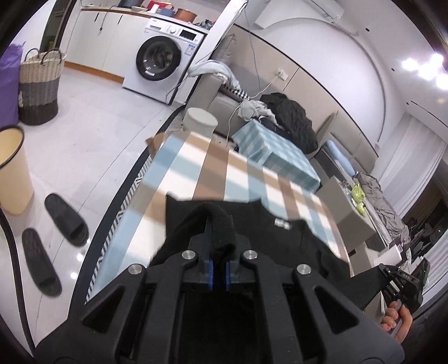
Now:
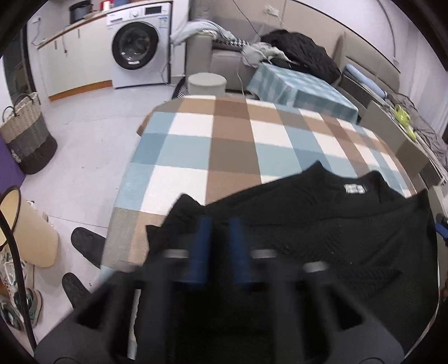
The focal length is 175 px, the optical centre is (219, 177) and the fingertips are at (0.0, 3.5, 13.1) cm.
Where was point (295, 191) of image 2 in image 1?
[241, 209]
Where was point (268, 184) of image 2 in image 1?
[226, 202]
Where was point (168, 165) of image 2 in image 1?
[175, 173]
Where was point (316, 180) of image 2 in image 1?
[255, 209]
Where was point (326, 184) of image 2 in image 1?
[261, 214]
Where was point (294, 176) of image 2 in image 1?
[243, 203]
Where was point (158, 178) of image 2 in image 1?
[168, 178]
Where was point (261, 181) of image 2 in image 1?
[223, 199]
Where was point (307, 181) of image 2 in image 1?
[249, 208]
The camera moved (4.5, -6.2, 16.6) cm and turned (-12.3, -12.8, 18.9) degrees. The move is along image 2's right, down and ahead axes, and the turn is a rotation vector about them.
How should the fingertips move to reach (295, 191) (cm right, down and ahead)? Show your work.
In image 1: (241, 209)
Lens distortion: small
Without the rotation = (241, 209) rotated by (12.3, 12.8, -18.9) degrees = (285, 156)
Parallax in y = 156 - 191 = -35 px
Pixels from centre = 156 - 177 = -21 px
Depth = (focal length · move down - pixels from centre · move ahead) / parallax = (175 · (-6.2) - (-21) · 16.6) / (-35) = (-1085 - (-348.6)) / (-35) = -736.4 / (-35) = 21.0 cm
Right of the camera ≈ 9.8 cm
Down from the camera ≈ 1.7 cm
From the fingertips = (right, down, depth) - fingertips = (9.8, 1.7, 21.0) - (0.0, 3.5, 13.1) = (9.8, -1.8, 7.9) cm
Would the fingertips close on that exact spot? no
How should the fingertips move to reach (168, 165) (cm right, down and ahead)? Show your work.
In image 1: (175, 173)
Lens distortion: small
Without the rotation = (175, 173) rotated by (12.3, 12.8, -18.9) degrees = (209, 144)
Parallax in x = 209 - 168 = 41 px
Pixels from centre = 209 - 219 = -10 px
Depth = (focal length · move right - pixels from centre · move ahead) / parallax = (175 · 4.5 - (-10) · 16.6) / 41 = (787.5 - (-166)) / 41 = 953.5 / 41 = 23.3 cm
Right of the camera = (x - centre x) · depth / focal length = (168 - 219) · 23.3 / 175 = -6.8 cm
Down from the camera = (y - centre y) · depth / focal length = (165 - 177) · 23.3 / 175 = -1.6 cm
From the fingertips = (right, down, depth) - fingertips = (-6.8, -1.6, 23.3) - (0.0, 3.5, 13.1) = (-6.8, -5.1, 10.2) cm
Would the fingertips close on that exact spot? no
